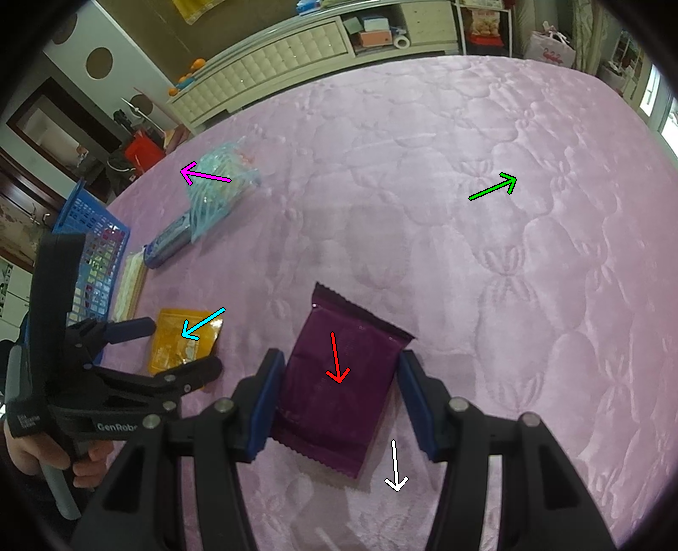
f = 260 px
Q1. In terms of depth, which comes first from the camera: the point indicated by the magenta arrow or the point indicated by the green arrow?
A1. the point indicated by the green arrow

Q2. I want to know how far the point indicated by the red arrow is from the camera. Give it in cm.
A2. about 10.5 cm

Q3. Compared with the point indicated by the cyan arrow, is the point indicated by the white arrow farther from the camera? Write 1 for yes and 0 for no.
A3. 0

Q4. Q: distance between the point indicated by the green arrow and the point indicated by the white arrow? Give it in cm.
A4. about 21.9 cm

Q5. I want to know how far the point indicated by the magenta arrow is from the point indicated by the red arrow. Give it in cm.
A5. about 38.8 cm

